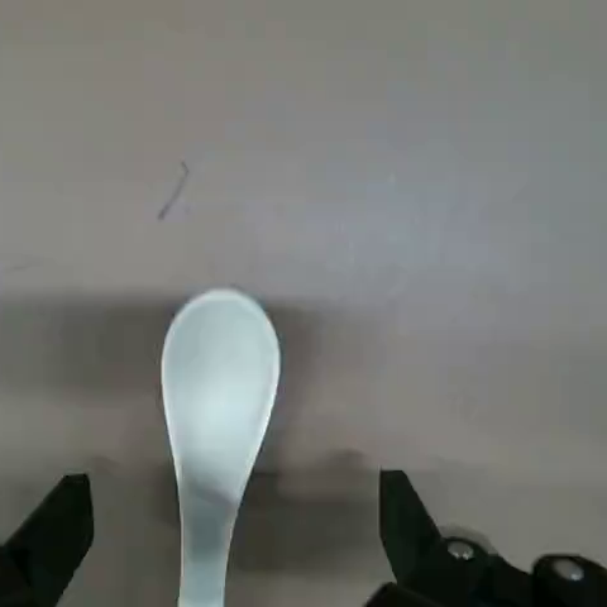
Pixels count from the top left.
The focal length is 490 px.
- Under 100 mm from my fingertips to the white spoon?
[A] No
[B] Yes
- [B] Yes
